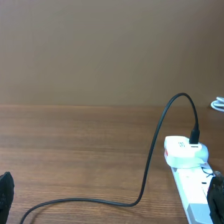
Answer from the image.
In this wrist-cam shot, is the white adapter seen at <185, 151> on the left or the right side of the fingers?
Answer: Right, that's it.
how far in front of the tool tip is the white adapter seen at <185, 151>, along the approach
Use millimeters.
Answer: It's 210 mm.
